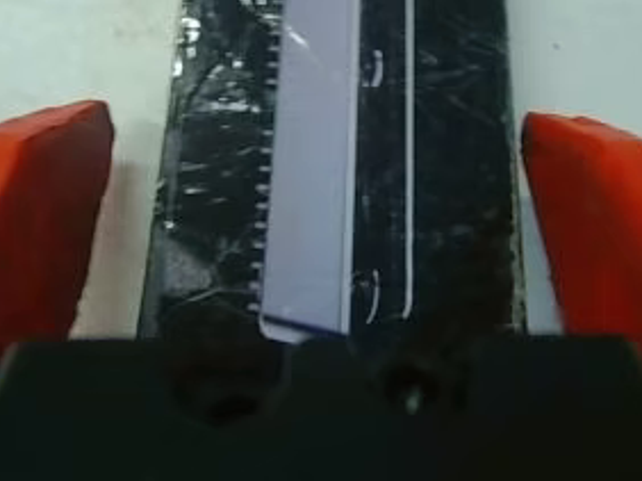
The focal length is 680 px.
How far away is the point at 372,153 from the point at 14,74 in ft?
0.220

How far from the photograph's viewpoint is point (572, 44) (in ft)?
0.457

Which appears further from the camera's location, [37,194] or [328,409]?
[37,194]

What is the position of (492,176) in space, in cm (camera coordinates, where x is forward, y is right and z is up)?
(10.8, 2.7, 1.0)

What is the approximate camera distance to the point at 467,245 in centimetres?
10.6

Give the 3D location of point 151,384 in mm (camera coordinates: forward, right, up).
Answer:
(56, -14, -11)

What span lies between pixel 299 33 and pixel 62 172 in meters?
0.043

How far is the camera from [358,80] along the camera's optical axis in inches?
4.30

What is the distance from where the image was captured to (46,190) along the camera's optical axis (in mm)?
95

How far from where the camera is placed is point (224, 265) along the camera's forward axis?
0.331 ft

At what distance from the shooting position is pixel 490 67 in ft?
0.367

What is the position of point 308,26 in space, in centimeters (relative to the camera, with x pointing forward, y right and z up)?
(11.0, -0.2, 3.5)

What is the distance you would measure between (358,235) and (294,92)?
25 millimetres

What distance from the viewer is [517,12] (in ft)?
0.458

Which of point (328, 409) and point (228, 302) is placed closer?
point (328, 409)

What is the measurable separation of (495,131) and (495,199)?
0.45 inches

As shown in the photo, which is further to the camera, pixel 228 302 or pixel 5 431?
pixel 228 302

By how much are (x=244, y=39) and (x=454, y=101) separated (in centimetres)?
3.5

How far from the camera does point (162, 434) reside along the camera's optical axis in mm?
53

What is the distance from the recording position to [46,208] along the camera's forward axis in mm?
96
